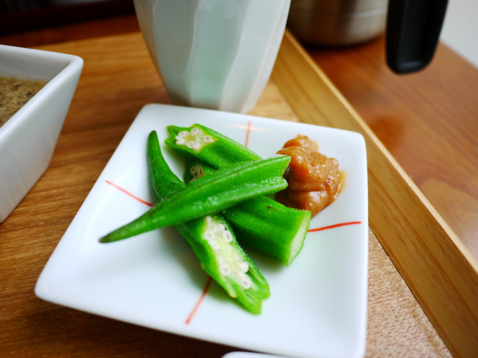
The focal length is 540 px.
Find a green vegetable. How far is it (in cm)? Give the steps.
Position in the image: (210, 195)
Edges: (99, 240), (290, 158)
Span in the image = √((290 - 99)² + (240 - 158)²) = 208 px
Actual span ≈ 6.2 cm
Distance = focal length · actual span / span in the image = 540 · 6.2 / 208 = 16.1 cm
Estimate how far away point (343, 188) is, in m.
0.17
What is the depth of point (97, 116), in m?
0.22
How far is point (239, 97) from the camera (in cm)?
21.1
